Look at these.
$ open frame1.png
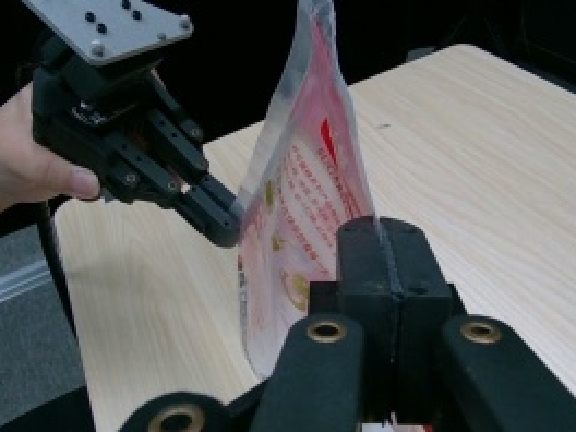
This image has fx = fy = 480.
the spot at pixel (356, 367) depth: 2.5 inches
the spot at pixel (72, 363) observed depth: 44.9 inches
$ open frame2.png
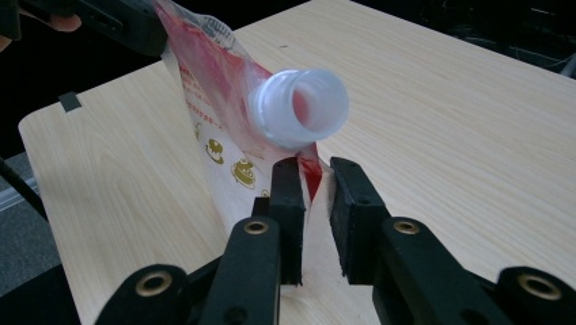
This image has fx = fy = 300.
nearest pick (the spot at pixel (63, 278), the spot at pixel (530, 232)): the spot at pixel (530, 232)
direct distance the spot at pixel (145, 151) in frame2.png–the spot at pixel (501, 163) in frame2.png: 15.4 inches
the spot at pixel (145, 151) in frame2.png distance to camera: 13.5 inches
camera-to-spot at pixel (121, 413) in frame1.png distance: 14.2 inches
